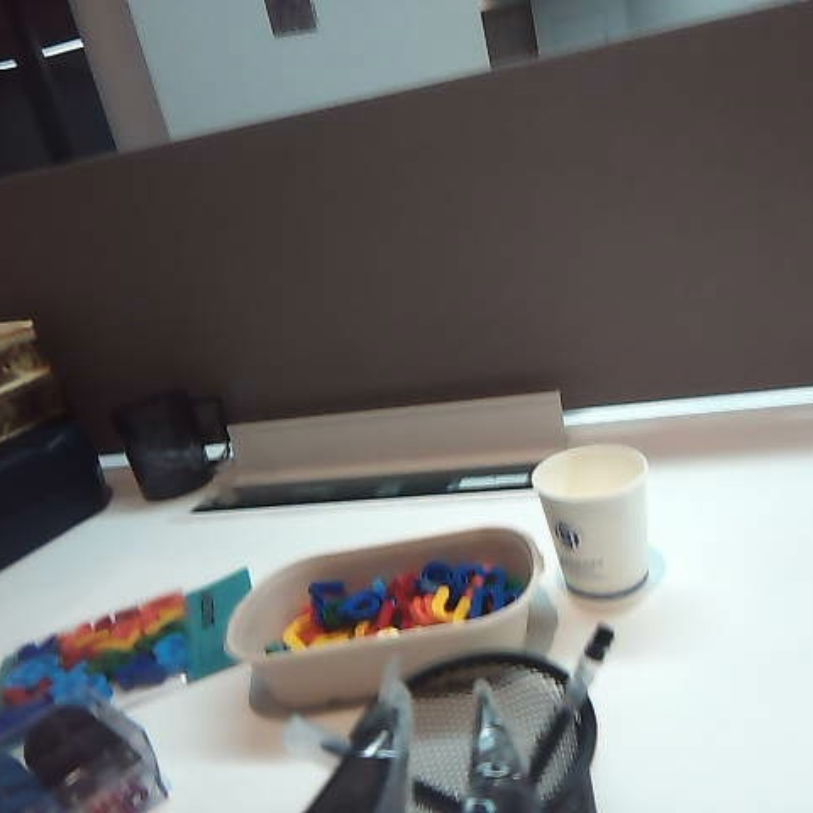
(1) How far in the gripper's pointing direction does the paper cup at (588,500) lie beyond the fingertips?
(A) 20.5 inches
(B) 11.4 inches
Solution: B
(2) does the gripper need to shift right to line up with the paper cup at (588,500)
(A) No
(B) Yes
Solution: B
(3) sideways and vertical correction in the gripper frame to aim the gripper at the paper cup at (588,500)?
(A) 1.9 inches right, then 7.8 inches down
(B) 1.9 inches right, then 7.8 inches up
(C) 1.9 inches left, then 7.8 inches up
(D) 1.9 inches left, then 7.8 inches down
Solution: A
